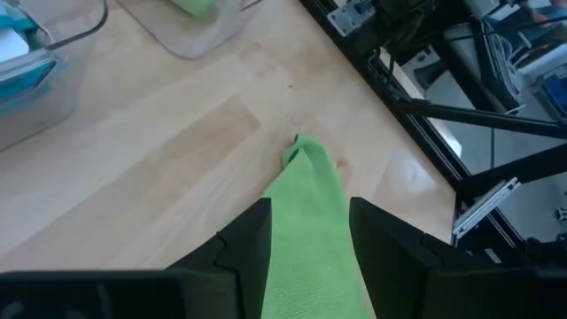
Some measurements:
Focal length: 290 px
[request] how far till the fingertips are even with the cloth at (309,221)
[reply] 19.4cm.
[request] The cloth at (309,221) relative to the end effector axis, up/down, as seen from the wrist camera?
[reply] Down: 12.3cm.
